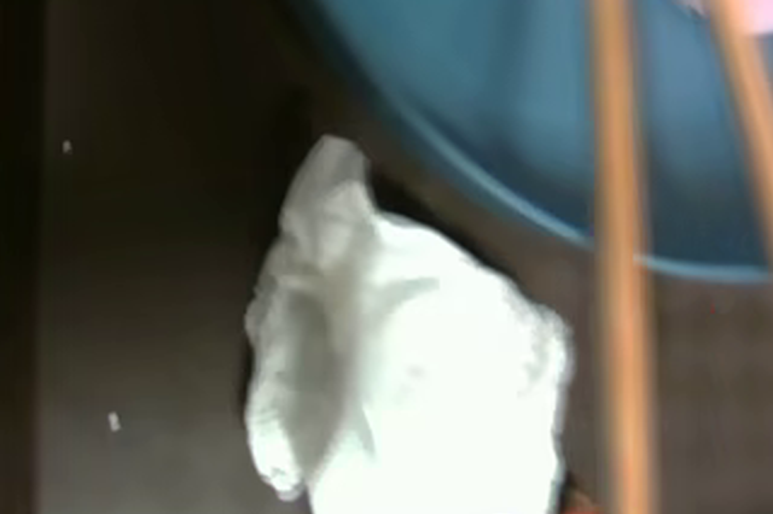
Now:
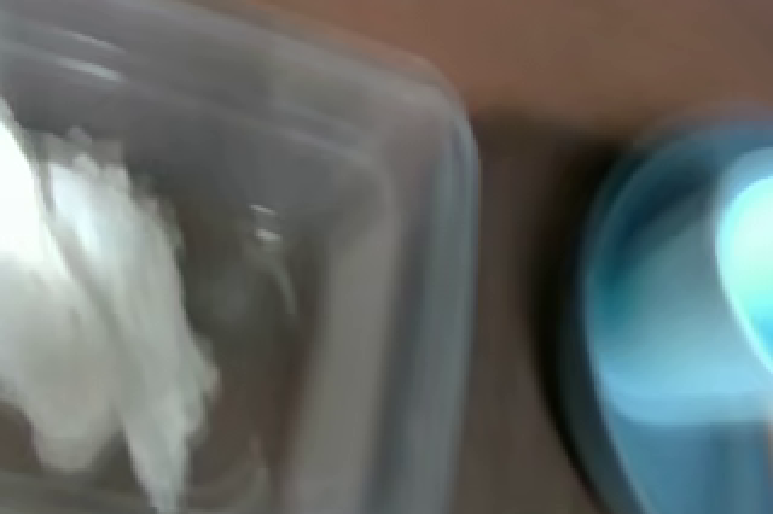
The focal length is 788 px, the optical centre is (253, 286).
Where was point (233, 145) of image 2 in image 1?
out of view
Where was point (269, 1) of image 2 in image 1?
out of view
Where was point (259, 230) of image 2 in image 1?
out of view
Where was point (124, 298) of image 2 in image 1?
out of view
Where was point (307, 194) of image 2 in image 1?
out of view
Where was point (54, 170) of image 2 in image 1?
out of view
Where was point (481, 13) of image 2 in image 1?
out of view
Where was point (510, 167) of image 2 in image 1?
out of view
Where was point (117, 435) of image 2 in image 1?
out of view
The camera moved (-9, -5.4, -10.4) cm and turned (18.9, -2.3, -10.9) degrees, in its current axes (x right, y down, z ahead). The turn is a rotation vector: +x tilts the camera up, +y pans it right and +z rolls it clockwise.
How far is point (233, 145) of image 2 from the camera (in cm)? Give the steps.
Same point in image 1: out of view, so can't triangulate
Depth ≈ 25.6 cm
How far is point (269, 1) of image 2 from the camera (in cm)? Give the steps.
Same point in image 1: out of view, so can't triangulate
Depth ≈ 32.7 cm
